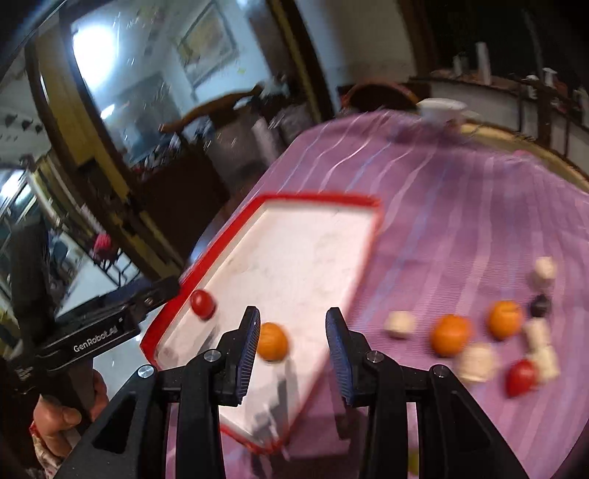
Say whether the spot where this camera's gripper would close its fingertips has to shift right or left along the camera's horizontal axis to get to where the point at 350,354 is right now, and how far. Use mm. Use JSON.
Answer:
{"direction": "right", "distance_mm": 22}

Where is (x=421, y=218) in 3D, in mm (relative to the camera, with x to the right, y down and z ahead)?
(162, -45, 245)

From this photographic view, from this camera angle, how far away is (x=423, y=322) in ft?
0.552

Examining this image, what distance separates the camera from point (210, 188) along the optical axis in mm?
691

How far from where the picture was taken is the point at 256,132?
0.417 metres

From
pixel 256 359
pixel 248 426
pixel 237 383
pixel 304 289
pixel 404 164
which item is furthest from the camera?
pixel 404 164

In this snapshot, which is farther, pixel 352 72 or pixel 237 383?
pixel 352 72

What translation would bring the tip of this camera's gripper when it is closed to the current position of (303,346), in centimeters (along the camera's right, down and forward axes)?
(1.1, 4.7, 6.3)

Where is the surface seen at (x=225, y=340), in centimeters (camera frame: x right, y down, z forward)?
(-2.8, 3.7, 8.9)

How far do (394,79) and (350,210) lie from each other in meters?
1.554

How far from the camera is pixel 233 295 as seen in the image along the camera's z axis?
26.4 centimetres

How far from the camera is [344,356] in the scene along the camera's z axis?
0.262 ft

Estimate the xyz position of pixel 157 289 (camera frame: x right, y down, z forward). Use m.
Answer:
(-0.102, 0.027, 0.150)

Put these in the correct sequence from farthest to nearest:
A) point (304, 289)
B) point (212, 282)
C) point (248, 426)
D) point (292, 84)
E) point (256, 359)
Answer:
point (292, 84), point (212, 282), point (304, 289), point (256, 359), point (248, 426)

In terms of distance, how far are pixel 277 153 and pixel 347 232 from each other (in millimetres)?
292

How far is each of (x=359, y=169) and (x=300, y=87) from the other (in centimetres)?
134.5

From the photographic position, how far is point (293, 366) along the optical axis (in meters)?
0.181

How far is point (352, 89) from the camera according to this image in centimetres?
136.3

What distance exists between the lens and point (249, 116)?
69.6 cm

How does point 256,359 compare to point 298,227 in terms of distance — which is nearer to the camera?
point 256,359

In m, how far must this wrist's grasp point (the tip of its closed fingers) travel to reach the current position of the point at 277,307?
0.106

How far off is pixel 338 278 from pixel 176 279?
15.8cm

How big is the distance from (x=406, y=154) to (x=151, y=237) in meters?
1.219

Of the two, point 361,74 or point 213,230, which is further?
point 361,74

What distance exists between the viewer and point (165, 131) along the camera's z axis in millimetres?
534

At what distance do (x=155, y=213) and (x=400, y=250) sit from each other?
1172 mm

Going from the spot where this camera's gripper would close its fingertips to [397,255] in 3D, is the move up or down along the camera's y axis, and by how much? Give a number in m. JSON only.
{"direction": "up", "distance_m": 0.035}
